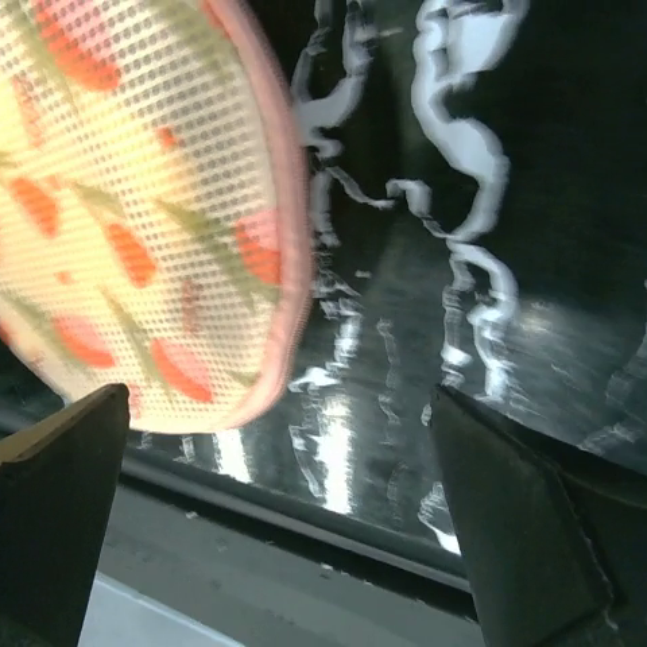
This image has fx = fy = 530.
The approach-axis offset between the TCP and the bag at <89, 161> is 0.055 m.
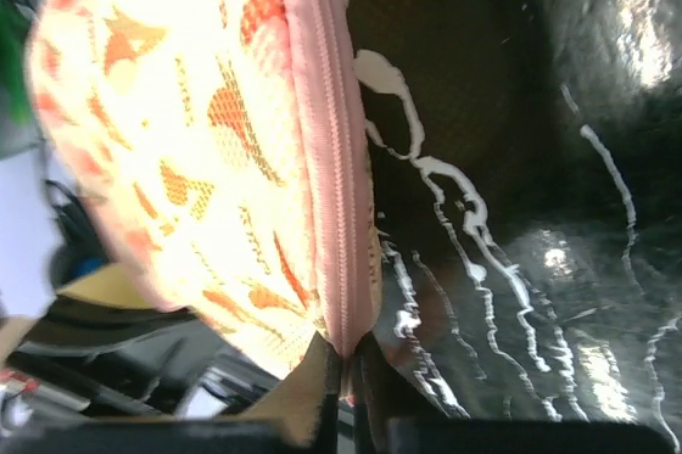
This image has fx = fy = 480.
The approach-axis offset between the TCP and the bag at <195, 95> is 0.056 m.
